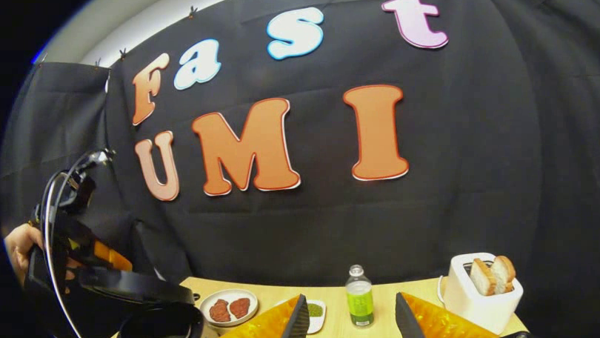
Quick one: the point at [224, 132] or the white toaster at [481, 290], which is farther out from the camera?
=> That would be the point at [224, 132].
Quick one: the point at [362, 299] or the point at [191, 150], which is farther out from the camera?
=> That would be the point at [191, 150].
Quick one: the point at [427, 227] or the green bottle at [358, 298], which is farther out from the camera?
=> That would be the point at [427, 227].
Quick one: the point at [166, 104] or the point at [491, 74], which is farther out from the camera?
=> That would be the point at [166, 104].
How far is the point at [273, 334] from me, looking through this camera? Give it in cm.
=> Roughly 9.4 cm.
